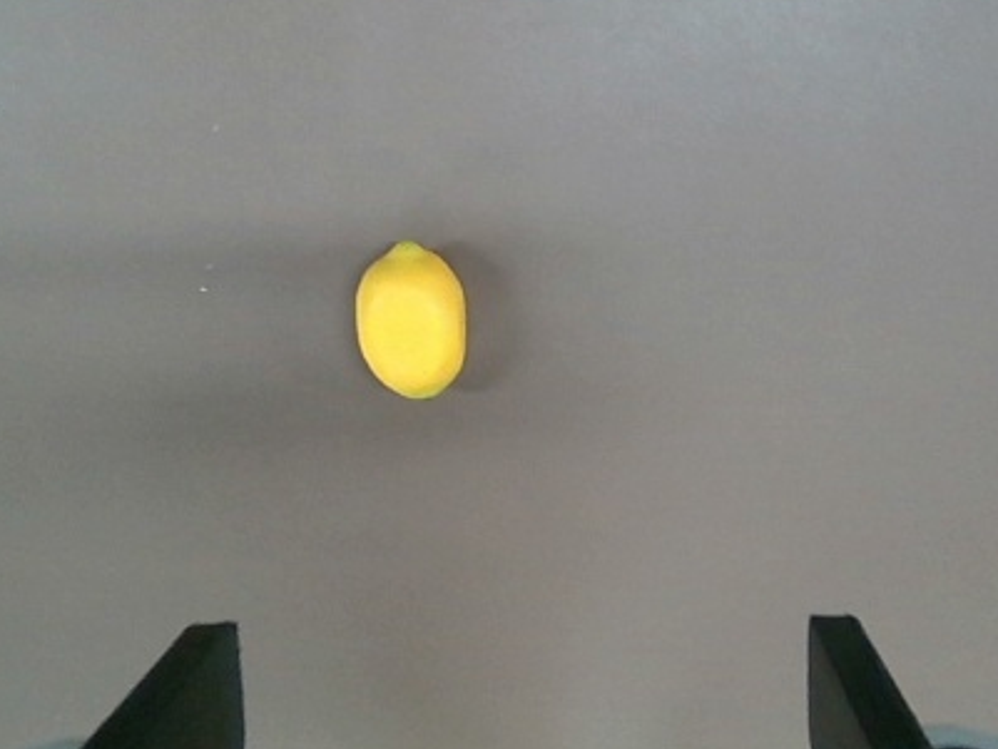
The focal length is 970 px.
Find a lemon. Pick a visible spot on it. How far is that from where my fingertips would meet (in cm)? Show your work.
Where the fingertips would meet: at (525, 635), depth ≈ 16.4 cm
Lemon: at (409, 294), depth ≈ 52.9 cm
Forward = object depth - fingertip depth = 52.9 - 16.4 = 36.5 cm
Right of the fingertips ≈ -8.7 cm
Down from the fingertips ≈ -5.4 cm
Distance = sqrt(forward^2 + right^2 + down^2) = sqrt(36.5^2 + (-8.7)^2 + (-5.4)^2) = 37.9 cm
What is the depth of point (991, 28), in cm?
55.1
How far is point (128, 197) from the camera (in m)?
0.572
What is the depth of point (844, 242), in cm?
57.6
